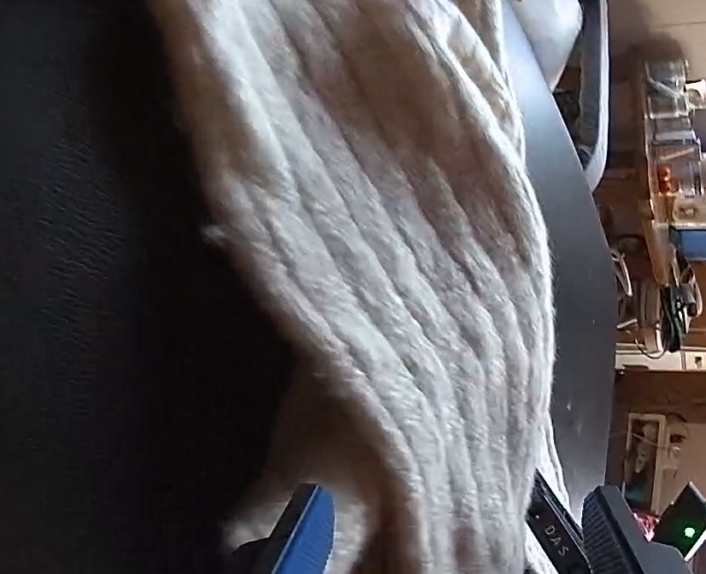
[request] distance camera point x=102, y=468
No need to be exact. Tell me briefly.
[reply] 5 inches or so.
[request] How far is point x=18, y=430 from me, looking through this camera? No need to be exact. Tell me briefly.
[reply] Roughly 4 inches.
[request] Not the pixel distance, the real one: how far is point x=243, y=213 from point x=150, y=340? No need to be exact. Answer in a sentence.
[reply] That's roughly 2 inches.
